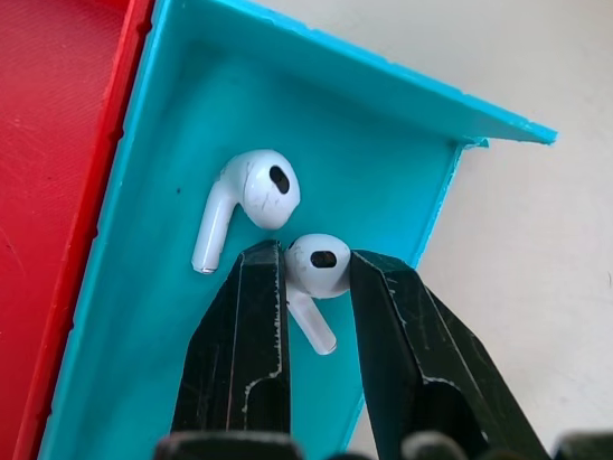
what depth is the earbud at (316, 266) at
a) 3.9 in b) 6.4 in
-> a)
what depth is point (333, 62) at
a) 6.5 in b) 1.7 in c) 3.3 in
-> c)
what depth is point (270, 290) at
a) 2.9 in b) 4.3 in
-> a)
what depth is the blue tray at (213, 91) at
a) 8.2 in b) 2.1 in c) 4.2 in d) 1.1 in
-> c)
what depth is point (39, 402) at
a) 10.8 in b) 5.8 in c) 3.1 in d) 20.2 in
-> c)
what depth is point (225, 100) at
a) 4.2 in b) 16.7 in c) 2.1 in d) 8.4 in
-> a)
Report the depth value at point (517, 73).
a) 8.3 in b) 2.0 in c) 5.2 in d) 3.3 in
-> c)
